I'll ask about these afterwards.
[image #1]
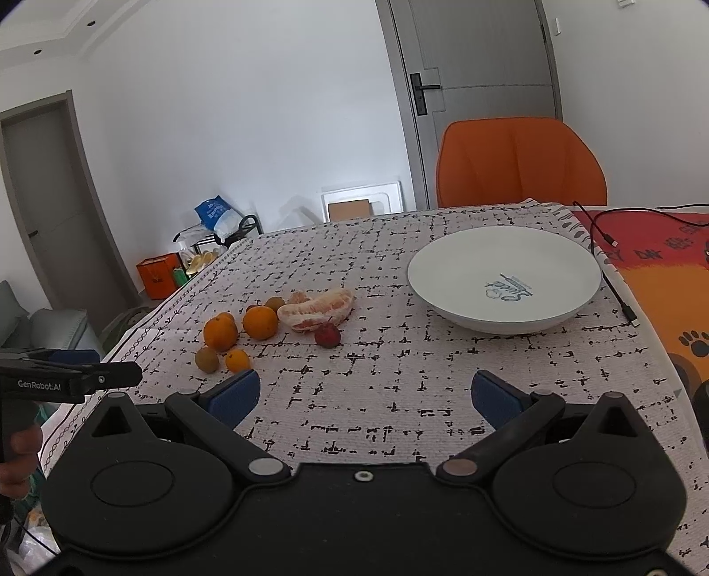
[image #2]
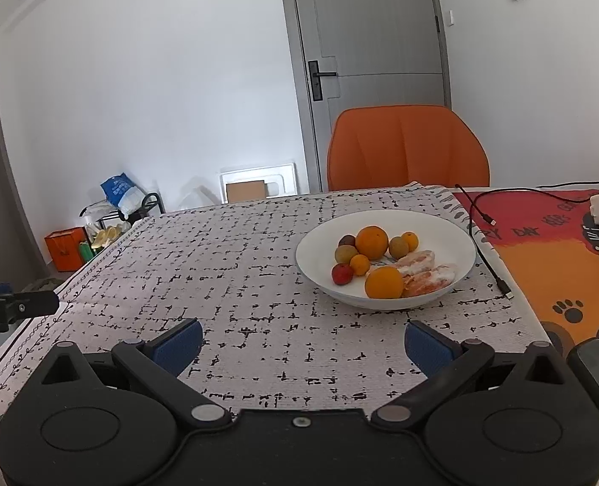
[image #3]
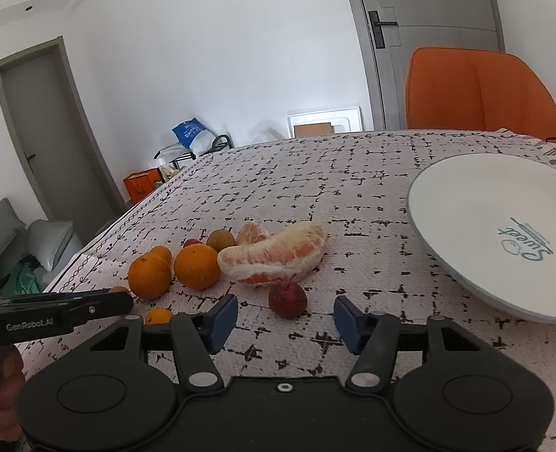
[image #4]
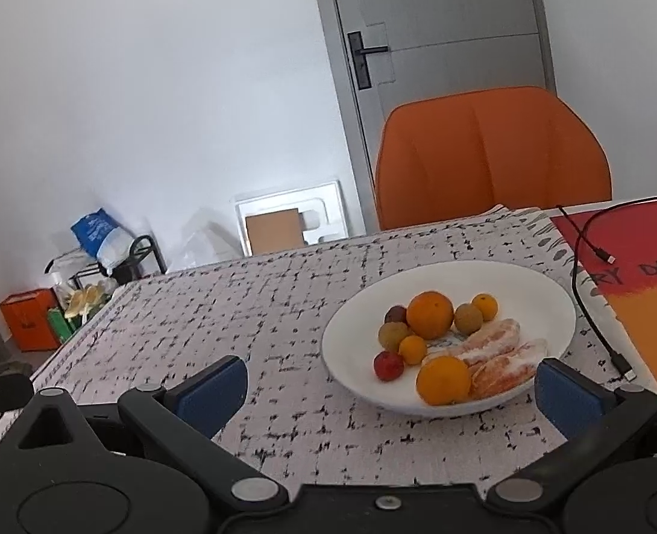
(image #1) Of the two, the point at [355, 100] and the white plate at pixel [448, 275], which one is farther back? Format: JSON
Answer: {"value": "point at [355, 100]"}
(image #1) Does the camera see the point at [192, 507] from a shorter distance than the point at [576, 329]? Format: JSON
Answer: {"value": true}
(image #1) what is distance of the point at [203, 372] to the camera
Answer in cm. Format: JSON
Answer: {"value_cm": 32.1}
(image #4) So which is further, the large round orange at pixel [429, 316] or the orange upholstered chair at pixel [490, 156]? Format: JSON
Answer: {"value": "orange upholstered chair"}
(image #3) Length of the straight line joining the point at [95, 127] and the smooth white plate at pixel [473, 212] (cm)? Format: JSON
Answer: {"value_cm": 283.5}
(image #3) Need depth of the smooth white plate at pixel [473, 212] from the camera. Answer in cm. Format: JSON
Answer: {"value_cm": 19.5}
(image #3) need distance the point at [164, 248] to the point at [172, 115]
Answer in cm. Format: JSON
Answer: {"value_cm": 205.6}
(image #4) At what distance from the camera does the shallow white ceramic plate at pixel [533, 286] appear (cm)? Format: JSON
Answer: {"value_cm": 36.9}
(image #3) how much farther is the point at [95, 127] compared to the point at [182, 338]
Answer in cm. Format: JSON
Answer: {"value_cm": 200.6}
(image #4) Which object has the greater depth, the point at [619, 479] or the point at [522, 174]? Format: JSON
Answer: {"value": "point at [522, 174]"}
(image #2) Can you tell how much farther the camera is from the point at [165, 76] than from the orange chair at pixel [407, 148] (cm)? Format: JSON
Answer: {"value_cm": 77.8}
